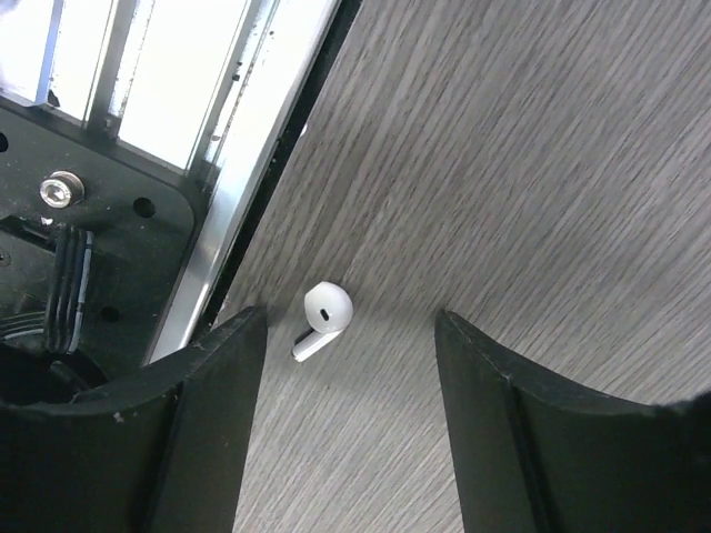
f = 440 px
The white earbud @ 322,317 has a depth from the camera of 14.7 cm.
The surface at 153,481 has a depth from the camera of 6.8 cm.
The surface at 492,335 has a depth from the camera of 15.4 cm.
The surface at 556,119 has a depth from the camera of 12.3 cm.
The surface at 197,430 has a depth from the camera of 8.5 cm.
